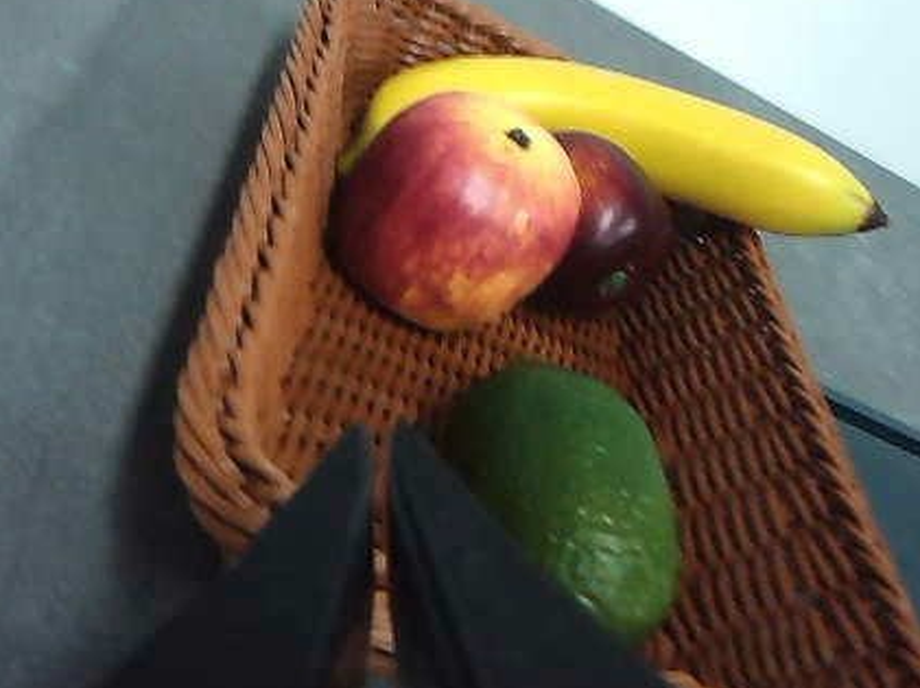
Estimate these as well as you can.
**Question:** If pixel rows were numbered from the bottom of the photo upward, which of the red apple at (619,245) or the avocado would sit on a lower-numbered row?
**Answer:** the avocado

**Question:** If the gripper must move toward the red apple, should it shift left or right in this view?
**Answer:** right

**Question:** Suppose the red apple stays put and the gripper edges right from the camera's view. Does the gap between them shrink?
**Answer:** yes

